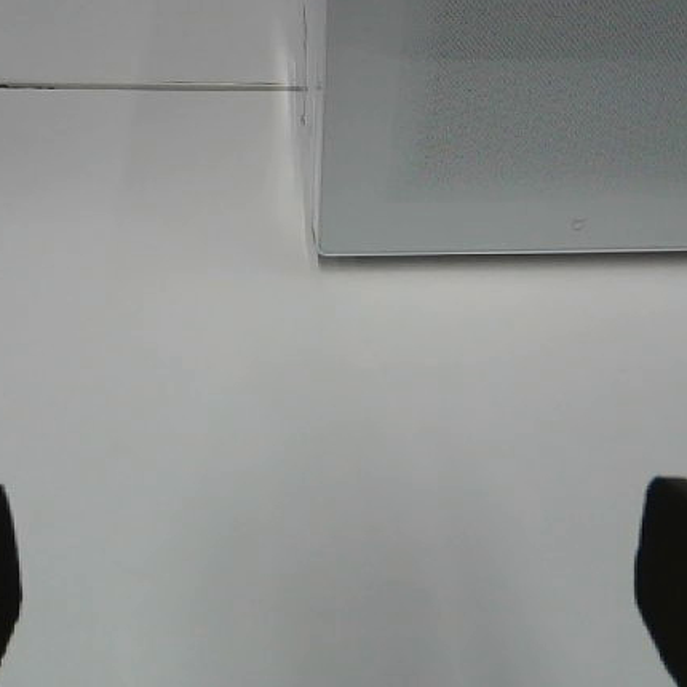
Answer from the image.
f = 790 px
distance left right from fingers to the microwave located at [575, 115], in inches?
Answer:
right 5.5in
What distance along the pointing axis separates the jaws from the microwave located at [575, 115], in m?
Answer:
0.349m
